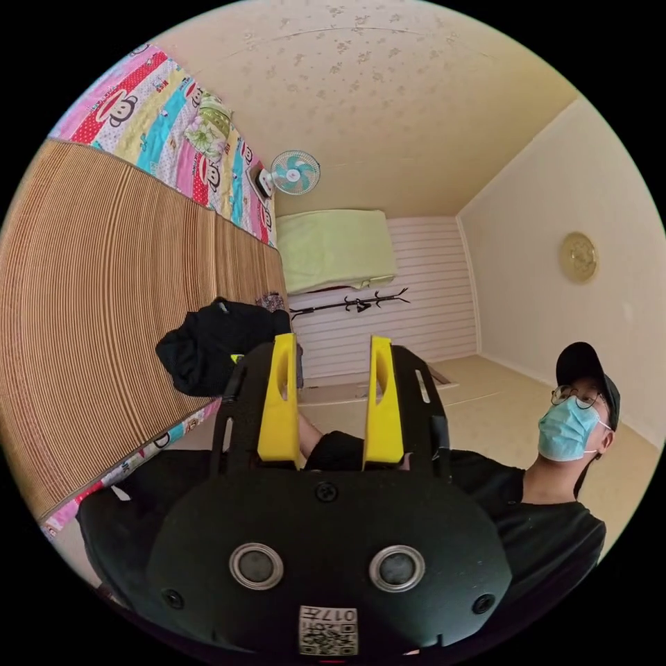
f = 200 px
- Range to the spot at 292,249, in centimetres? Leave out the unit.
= 208
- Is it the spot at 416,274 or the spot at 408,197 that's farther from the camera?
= spot at 416,274
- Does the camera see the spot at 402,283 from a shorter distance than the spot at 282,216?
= No.
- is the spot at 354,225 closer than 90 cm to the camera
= No.
